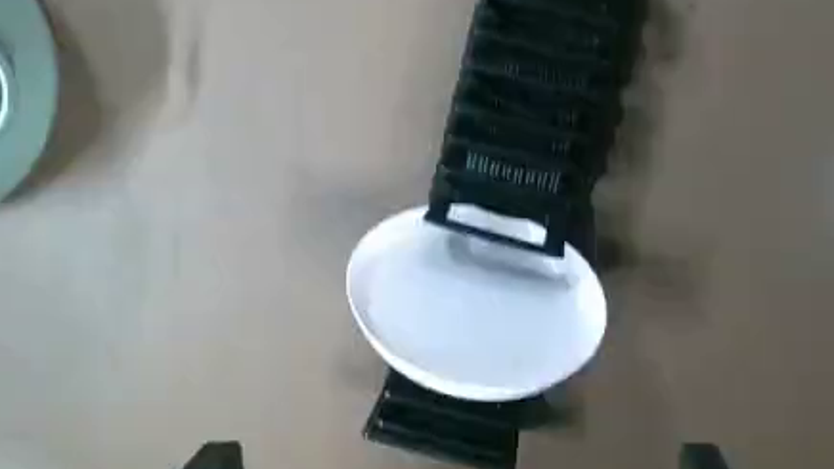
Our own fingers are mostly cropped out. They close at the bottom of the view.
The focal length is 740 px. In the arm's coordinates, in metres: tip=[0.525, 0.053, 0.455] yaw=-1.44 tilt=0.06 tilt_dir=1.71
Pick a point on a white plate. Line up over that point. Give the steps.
White plate: at (477, 320)
Spot straight below the gripper: (528, 199)
Gap right in the picture: about -0.036 m
Gap up in the picture: about -0.082 m
Picture right, in the arm's axes = (cos(yaw), sin(yaw)) = (cos(-1.44), sin(-1.44)) = (0.130, -0.991)
Picture up, in the arm's axes = (-sin(yaw), cos(yaw)) = (0.991, 0.130)
Move = gap right * picture right + gap up * picture up = -0.036 * (0.130, -0.991) + (-0.082) * (0.991, 0.130) = (-0.086, 0.025) m
Goal = tip + move = (0.525, 0.053) + (-0.086, 0.025) = (0.439, 0.078) m
Distance to move = sqrt((-0.086)^2 + 0.025^2) = 0.090 m
Already lined up (within 0.02 m)? 0.090 >= 0.02, so no
